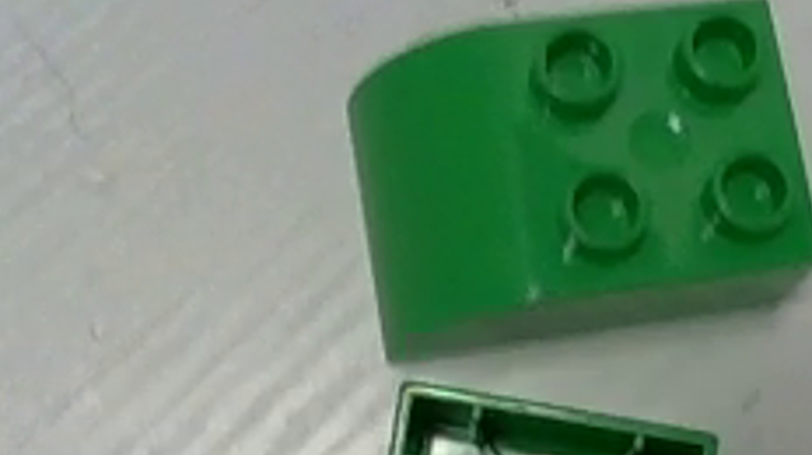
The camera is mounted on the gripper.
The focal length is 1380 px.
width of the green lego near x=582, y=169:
3.3 centimetres
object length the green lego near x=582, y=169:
4.9 centimetres
